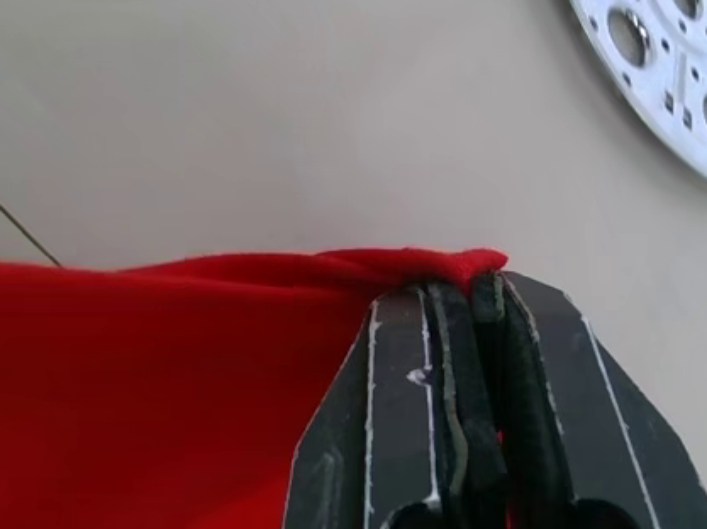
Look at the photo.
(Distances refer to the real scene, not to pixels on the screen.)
A straight line from point (282,72) to point (377,95) would be 2.8 cm long.
In terms of distance to the camera, between point (377,95) and point (228,175) the larger belongs to point (377,95).
Of the two, point (501,304) and point (694,226), the one nearest the camera is point (501,304).
Measured in 3D, the distance from point (550,451) to point (679,202) is 21.8 cm.
Of the pair point (550,451) and point (679,202), the one farther out is point (679,202).
